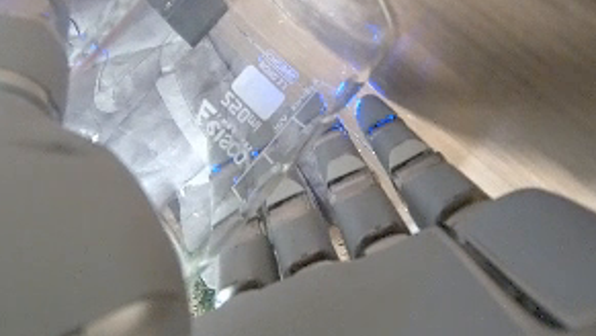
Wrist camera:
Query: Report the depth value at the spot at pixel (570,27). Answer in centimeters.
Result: Around 7.2 centimeters.
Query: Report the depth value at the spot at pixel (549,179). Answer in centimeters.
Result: Around 12.8 centimeters.
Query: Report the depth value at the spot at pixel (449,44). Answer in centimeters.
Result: Around 11.1 centimeters.
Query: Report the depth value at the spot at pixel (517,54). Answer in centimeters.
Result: Around 9.0 centimeters.
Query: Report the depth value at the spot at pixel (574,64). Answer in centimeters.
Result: Around 7.8 centimeters.
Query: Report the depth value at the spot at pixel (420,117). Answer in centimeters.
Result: Around 18.2 centimeters.
